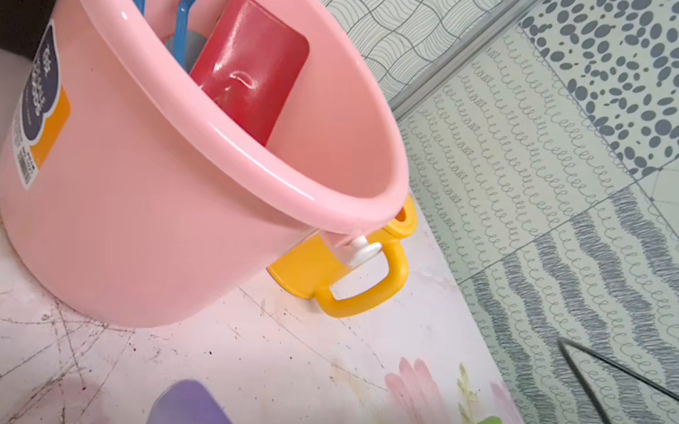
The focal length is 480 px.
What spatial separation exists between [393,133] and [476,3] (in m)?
0.66

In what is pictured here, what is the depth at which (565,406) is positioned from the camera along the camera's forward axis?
2.476 feet

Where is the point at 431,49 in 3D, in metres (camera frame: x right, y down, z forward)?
(0.153, -0.270, 0.927)

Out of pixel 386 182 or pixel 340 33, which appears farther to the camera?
pixel 340 33

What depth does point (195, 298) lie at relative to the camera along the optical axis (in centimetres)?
26.9

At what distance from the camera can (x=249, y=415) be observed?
1.107 ft

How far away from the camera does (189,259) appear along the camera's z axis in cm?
23.0

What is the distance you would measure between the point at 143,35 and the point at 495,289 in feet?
2.55

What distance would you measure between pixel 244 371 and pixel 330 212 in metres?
0.21

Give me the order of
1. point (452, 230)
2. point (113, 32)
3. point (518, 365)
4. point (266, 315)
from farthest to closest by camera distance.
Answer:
point (452, 230) > point (518, 365) > point (266, 315) > point (113, 32)

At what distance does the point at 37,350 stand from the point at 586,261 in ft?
2.45

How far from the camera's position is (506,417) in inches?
26.52

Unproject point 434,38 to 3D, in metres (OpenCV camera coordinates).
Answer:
(0.155, -0.280, 0.902)

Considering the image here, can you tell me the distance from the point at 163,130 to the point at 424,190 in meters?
0.81

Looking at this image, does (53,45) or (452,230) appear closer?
(53,45)

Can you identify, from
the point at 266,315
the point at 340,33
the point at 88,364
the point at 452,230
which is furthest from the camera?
the point at 452,230

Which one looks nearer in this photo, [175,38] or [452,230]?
[175,38]

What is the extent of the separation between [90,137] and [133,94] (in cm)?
3.6

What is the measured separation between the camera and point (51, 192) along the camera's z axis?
21.7 cm

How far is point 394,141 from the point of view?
306 mm

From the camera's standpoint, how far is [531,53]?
2.913 feet

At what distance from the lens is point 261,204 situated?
0.20m

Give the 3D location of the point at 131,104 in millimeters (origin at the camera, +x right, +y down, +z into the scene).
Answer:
(-81, -39, 178)
